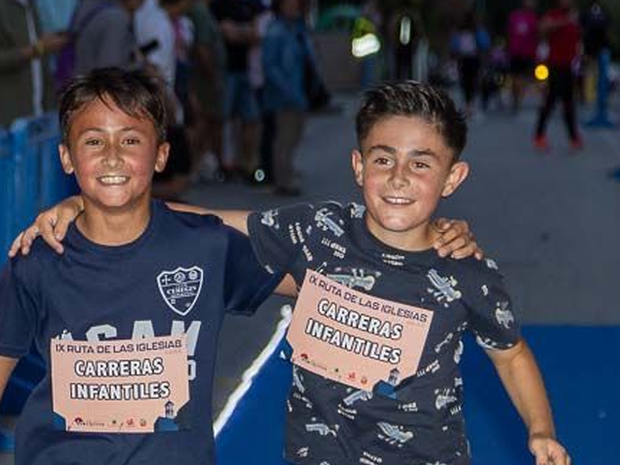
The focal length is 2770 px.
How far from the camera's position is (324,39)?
61.8m

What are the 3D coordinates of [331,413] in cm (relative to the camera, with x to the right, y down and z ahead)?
(5, 38, 582)

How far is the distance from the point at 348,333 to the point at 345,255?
0.58 ft

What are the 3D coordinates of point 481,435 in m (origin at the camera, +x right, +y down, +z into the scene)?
(0.75, 0.89, 12.21)

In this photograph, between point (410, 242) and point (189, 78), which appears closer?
point (410, 242)

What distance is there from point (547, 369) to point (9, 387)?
2.86 m

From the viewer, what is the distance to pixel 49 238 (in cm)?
571

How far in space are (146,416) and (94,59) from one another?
11.3 meters

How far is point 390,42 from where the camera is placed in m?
69.9

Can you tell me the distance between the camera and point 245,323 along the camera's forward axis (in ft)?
54.0

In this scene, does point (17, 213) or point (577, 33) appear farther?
point (577, 33)

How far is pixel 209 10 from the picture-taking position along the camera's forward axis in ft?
84.2

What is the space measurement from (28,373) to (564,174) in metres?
17.7

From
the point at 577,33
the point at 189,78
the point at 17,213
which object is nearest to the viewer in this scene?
the point at 17,213

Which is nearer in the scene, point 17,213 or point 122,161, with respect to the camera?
point 122,161

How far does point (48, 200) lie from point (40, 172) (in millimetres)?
240

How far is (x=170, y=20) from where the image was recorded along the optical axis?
21.0m

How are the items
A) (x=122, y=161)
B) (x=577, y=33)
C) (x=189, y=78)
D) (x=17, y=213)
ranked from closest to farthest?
(x=122, y=161) < (x=17, y=213) < (x=189, y=78) < (x=577, y=33)

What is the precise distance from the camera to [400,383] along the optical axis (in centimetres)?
575

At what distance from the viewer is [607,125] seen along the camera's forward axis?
1815 inches

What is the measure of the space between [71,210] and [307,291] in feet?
1.72

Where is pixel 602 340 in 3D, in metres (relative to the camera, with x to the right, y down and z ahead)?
(1.63, 0.61, 15.65)

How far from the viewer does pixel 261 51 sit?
26094 mm
